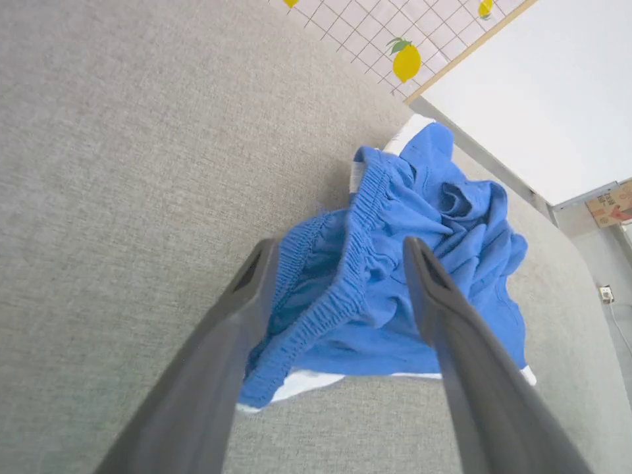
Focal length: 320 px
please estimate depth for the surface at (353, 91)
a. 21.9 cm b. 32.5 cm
b.
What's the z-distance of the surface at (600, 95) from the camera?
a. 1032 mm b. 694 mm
a.
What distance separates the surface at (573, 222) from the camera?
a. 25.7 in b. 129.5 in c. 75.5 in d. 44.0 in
c.
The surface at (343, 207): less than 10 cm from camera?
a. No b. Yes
a.
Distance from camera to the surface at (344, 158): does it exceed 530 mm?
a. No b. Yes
a.
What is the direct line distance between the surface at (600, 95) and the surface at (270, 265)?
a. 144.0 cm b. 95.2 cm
a.
